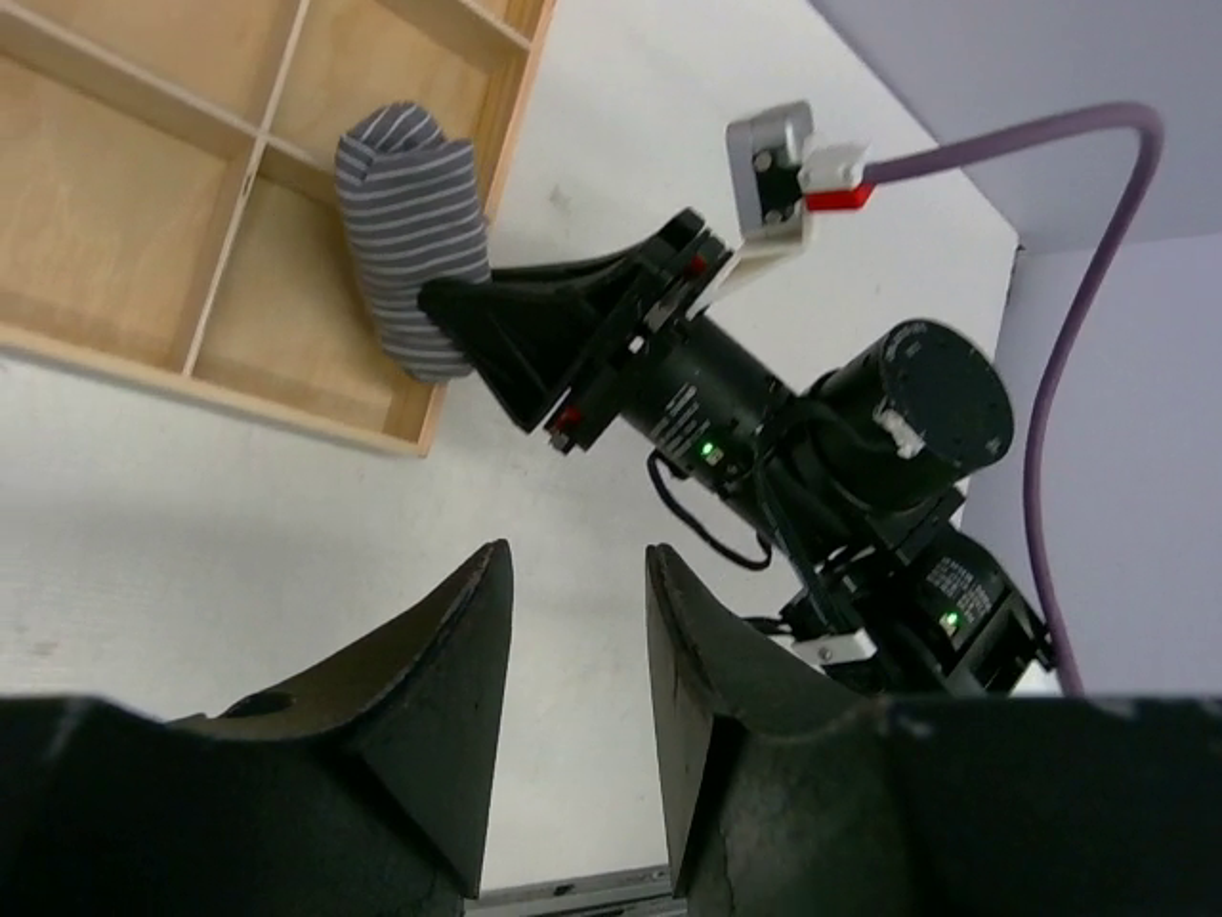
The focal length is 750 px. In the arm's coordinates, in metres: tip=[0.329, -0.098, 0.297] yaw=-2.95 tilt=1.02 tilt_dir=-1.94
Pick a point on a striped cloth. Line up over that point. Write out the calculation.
Striped cloth: pixel (405, 180)
Where the gripper would land: (228, 464)
Gap right in the image ≈ 0.042 m
Gap up in the image ≈ 0.118 m
Image right, in the arm's axes = (cos(yaw), sin(yaw)) = (cos(-2.95), sin(-2.95)) = (-0.982, -0.190)
Image up, in the arm's axes = (-sin(yaw), cos(yaw)) = (0.190, -0.982)
Move = gap right × image right + gap up × image up = 0.042 × (-0.982, -0.190) + 0.118 × (0.190, -0.982) = (-0.019, -0.124) m
Target = tip + move = (0.329, -0.098) + (-0.019, -0.124) = (0.310, -0.222) m
Distance to move = √((-0.019)² + (-0.124)²) = 0.125 m
Lined up already (within 0.02 m)? 0.125 ≥ 0.02, so no
